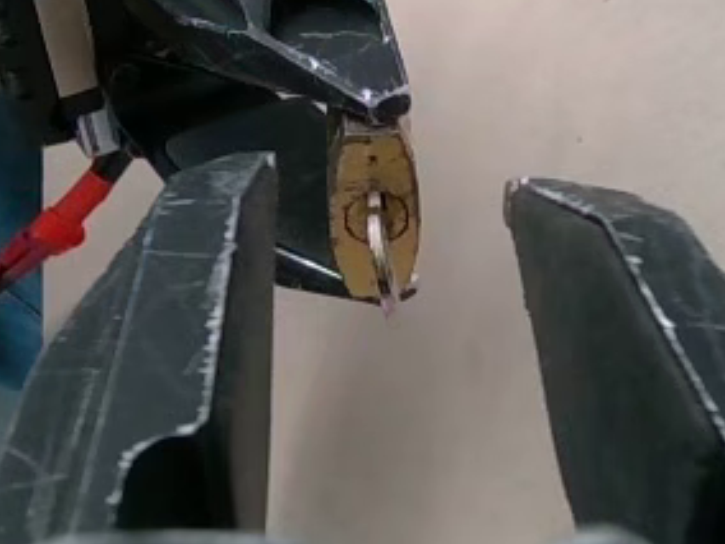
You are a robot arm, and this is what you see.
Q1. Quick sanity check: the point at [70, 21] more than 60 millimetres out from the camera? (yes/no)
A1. yes

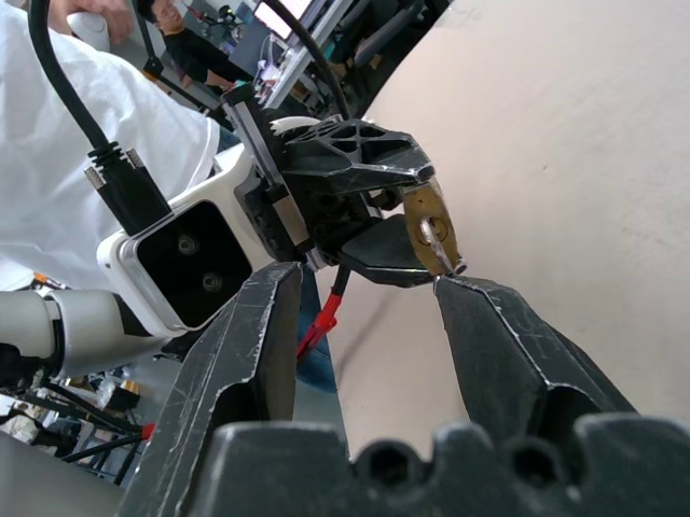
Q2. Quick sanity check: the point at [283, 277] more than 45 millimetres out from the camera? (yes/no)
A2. yes

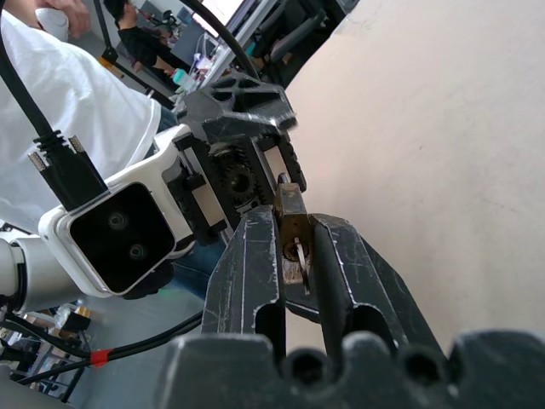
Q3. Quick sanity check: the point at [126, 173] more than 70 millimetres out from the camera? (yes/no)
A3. yes

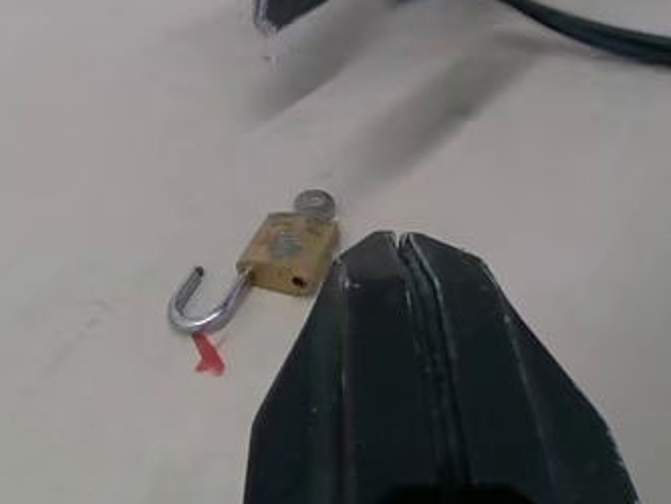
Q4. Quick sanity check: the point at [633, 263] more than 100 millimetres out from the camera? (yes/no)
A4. yes

